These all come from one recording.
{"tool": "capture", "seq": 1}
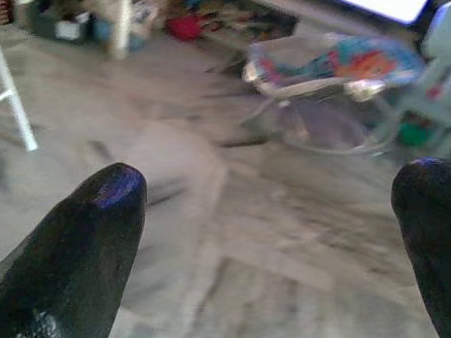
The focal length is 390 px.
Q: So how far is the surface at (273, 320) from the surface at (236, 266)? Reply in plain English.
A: approx 16.3 cm
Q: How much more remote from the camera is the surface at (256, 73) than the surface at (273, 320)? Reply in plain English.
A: Around 48.2 cm deeper.
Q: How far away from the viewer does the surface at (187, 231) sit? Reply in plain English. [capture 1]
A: About 107.1 cm.
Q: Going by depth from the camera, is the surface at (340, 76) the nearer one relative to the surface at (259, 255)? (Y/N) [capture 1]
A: N
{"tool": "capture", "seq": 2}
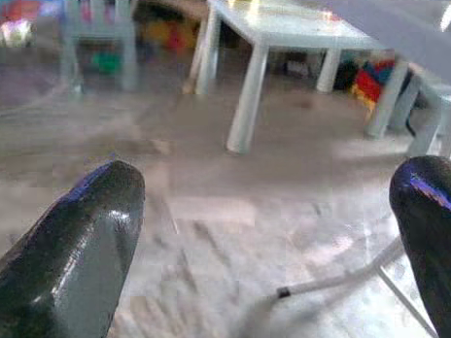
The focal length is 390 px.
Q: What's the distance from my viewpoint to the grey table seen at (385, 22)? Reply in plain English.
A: The camera is 46.8 cm from the grey table seen at (385, 22).
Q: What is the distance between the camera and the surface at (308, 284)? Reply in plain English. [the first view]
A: Its depth is about 103.8 cm.
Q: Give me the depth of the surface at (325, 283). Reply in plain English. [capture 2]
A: It's about 97.2 cm away.
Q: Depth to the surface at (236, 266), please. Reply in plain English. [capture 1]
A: It's about 102.5 cm away.
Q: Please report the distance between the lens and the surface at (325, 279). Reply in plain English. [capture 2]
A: That's 106.9 cm.
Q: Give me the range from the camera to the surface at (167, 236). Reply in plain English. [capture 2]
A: It's roughly 111.2 cm from the lens.
